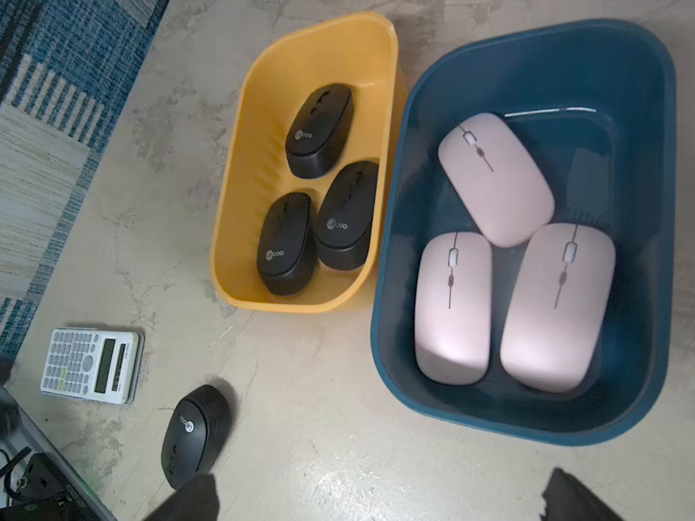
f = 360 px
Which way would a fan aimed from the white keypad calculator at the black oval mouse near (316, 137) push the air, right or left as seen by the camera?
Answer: Right.
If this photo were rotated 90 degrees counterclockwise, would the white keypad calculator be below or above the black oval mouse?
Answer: Below.
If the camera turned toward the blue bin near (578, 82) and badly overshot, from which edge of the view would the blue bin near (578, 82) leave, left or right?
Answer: Left.
